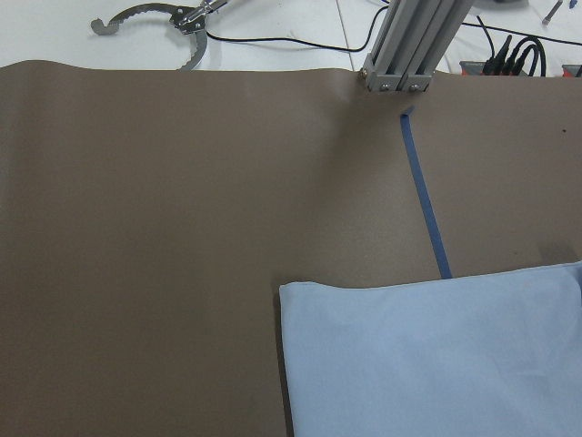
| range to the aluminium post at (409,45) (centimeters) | 39.4 |
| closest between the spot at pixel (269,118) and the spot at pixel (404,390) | spot at pixel (404,390) |
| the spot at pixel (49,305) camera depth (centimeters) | 31.1 |
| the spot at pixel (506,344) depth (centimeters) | 34.3 |
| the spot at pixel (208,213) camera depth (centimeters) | 36.1 |
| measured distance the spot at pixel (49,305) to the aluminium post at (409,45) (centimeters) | 37.5 |
